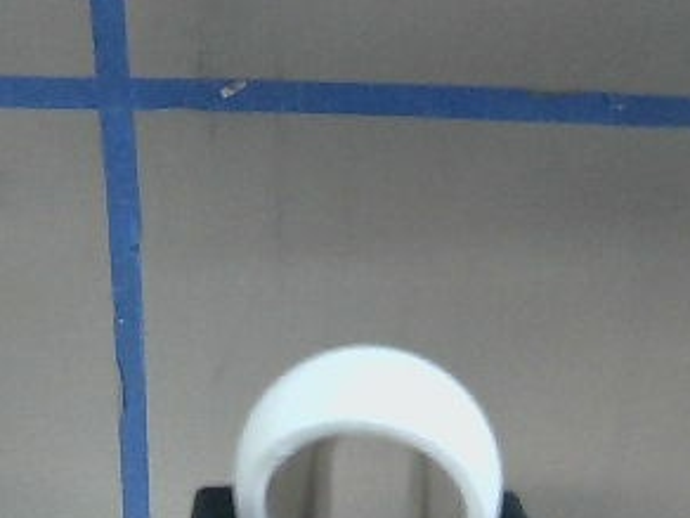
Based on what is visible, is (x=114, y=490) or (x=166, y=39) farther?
(x=114, y=490)

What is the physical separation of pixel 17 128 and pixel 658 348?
210 mm

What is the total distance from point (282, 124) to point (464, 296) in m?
0.08

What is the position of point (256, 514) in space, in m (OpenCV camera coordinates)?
(-0.011, 0.031, 0.130)

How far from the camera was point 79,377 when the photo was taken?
0.35 metres

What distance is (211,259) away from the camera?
339 millimetres

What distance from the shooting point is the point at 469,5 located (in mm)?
308

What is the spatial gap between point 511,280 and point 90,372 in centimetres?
13.9

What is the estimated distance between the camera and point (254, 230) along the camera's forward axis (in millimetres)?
335

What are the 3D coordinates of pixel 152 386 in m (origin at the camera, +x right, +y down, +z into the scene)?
(-0.064, 0.042, 0.357)

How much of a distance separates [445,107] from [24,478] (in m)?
0.19

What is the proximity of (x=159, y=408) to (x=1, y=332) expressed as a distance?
57 mm

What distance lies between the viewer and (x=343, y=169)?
0.33 metres

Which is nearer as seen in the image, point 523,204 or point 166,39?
point 166,39

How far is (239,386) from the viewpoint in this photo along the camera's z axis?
0.36 meters

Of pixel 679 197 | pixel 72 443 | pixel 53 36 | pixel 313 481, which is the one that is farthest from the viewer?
pixel 72 443

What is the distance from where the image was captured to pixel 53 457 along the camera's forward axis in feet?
1.21

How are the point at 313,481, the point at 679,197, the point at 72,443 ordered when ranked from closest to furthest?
the point at 313,481 → the point at 679,197 → the point at 72,443

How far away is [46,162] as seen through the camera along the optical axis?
0.32m

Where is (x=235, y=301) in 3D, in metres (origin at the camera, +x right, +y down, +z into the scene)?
(-0.035, 0.014, 0.345)

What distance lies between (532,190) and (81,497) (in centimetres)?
18.7

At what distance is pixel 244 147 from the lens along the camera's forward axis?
32.3 cm
